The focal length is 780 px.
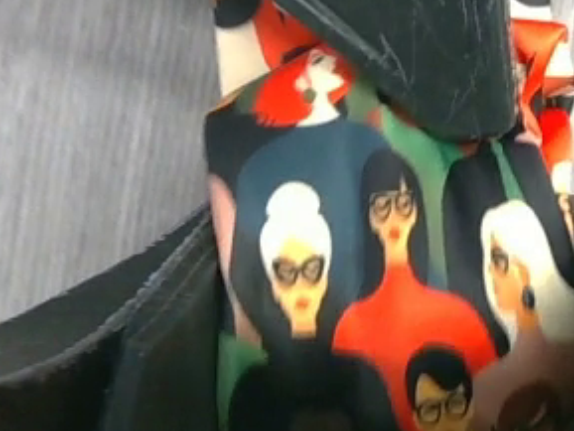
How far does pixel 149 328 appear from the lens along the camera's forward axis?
0.311ft

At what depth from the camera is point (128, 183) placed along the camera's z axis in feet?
0.54

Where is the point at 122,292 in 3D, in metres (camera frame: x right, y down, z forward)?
(-0.019, 0.009, 0.101)

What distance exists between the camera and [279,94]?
0.388ft

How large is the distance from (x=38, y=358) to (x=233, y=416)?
0.04m

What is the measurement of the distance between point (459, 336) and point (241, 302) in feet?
0.10

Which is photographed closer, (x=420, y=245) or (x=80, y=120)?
(x=420, y=245)

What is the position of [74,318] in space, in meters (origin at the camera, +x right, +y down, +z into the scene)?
(-0.023, 0.011, 0.093)

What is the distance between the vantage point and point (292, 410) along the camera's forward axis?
0.377 ft

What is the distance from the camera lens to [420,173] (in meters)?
0.11

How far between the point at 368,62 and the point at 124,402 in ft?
0.17

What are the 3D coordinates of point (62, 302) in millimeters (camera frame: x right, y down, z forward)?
(-26, 10, 100)

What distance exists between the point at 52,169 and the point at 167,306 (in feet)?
0.25

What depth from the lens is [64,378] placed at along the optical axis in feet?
0.25

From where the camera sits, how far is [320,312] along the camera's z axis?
112 millimetres

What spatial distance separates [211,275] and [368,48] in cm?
4.0

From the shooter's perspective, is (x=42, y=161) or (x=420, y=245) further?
(x=42, y=161)

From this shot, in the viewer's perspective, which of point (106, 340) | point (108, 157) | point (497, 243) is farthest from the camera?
point (108, 157)

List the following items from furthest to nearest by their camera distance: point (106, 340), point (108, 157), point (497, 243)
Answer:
point (108, 157) → point (497, 243) → point (106, 340)

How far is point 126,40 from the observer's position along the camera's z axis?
6.55 inches

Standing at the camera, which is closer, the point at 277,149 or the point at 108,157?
the point at 277,149

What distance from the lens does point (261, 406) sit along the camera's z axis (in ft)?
0.38

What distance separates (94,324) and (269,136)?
39mm
